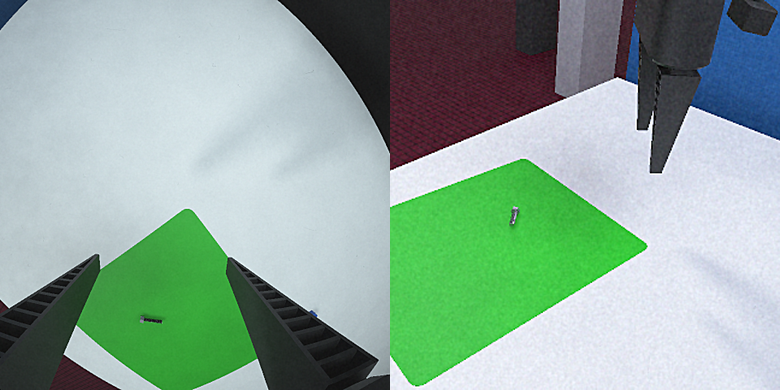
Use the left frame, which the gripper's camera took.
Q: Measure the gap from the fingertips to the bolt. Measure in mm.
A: 179 mm
